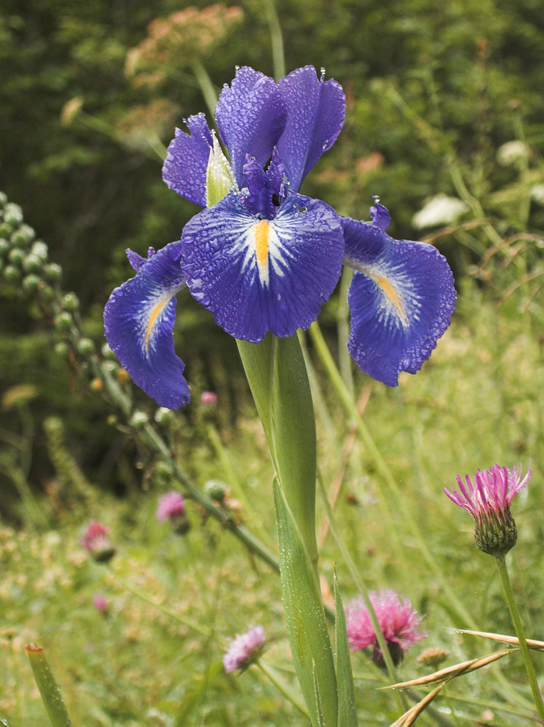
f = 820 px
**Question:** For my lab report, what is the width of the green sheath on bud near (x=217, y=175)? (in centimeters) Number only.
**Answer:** 1.0

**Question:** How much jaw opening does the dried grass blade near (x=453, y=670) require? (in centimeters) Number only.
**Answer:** 0.3

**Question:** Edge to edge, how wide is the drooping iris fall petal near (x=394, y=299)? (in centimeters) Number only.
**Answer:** 3.9

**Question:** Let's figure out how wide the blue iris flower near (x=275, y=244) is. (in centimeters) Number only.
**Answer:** 11.5

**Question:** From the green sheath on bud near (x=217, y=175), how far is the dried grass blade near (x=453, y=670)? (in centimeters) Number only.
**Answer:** 18.7

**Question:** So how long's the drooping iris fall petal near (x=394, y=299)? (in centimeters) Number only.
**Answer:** 6.5

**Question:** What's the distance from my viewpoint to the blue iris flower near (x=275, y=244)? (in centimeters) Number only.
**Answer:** 27.9

